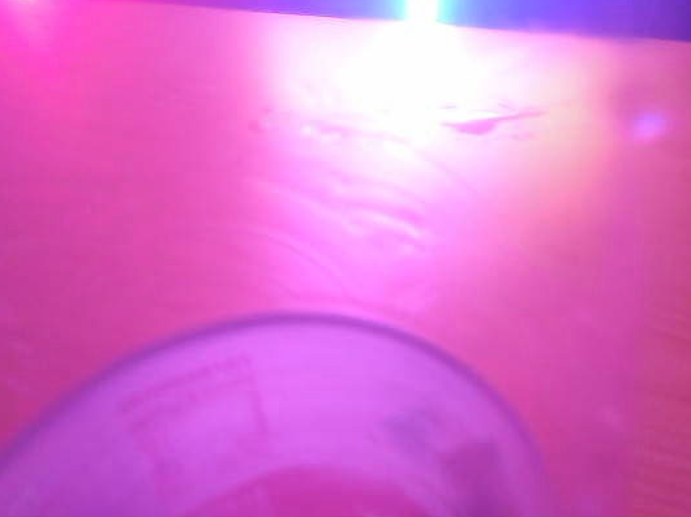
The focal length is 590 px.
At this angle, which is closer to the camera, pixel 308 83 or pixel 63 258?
pixel 63 258

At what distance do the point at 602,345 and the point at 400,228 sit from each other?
118 mm

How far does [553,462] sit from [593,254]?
0.121 meters

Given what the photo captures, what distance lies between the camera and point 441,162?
365 mm

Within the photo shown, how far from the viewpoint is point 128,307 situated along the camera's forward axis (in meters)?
0.283

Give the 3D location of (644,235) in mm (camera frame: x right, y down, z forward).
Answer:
(151, -12, 295)

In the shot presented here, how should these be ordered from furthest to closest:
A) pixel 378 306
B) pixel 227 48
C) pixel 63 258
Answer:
pixel 227 48, pixel 63 258, pixel 378 306

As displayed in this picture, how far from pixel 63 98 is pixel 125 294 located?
271 millimetres

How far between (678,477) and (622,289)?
0.305ft

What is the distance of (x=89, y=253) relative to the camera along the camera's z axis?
319 mm

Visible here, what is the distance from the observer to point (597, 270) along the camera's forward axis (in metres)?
0.277

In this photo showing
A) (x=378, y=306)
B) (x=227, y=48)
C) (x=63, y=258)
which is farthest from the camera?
(x=227, y=48)

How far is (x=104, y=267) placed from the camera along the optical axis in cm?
30.8

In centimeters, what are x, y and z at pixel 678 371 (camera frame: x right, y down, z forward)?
(13.0, 4.4, 22.9)

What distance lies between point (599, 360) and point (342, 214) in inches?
6.07

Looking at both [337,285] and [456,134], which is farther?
[456,134]

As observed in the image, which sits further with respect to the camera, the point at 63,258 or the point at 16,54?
the point at 16,54

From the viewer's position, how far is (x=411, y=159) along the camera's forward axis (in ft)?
1.215

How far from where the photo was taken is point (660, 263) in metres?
0.277

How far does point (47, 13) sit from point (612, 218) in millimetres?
653

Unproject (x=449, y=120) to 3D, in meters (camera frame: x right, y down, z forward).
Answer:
(0.072, -0.096, 0.409)

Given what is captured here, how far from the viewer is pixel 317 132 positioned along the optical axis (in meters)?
0.408

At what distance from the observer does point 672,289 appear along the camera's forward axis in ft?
0.865
